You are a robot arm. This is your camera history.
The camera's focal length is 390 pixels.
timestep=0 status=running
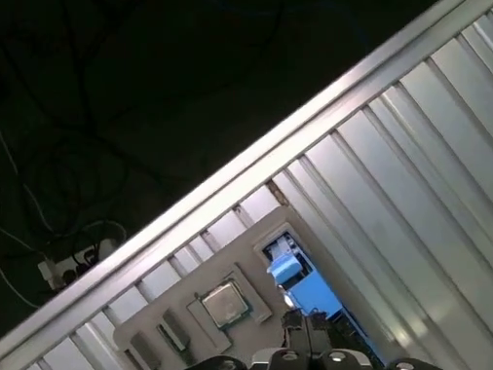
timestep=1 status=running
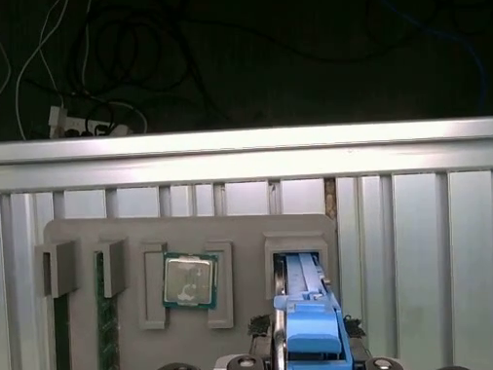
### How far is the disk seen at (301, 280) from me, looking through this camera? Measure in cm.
17.9 cm

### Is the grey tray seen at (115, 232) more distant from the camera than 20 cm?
Yes

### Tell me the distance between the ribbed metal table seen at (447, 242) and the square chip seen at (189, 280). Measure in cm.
18.4 cm

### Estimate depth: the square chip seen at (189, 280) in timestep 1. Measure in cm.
26.2 cm

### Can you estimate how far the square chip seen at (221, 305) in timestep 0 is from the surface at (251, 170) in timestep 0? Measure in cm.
12.9 cm

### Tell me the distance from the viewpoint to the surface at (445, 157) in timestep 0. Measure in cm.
36.7 cm

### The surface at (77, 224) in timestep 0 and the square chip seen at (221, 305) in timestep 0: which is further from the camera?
The surface at (77, 224) in timestep 0

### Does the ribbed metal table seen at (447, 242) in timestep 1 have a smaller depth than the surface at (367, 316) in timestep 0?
Yes

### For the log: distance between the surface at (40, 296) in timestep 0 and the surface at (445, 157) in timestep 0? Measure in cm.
125.0 cm

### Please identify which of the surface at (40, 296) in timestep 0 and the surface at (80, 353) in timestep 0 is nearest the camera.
The surface at (80, 353) in timestep 0

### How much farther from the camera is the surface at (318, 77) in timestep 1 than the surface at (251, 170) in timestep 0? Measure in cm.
70.3 cm

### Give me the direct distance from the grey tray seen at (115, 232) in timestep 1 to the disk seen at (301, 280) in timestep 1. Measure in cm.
15.4 cm

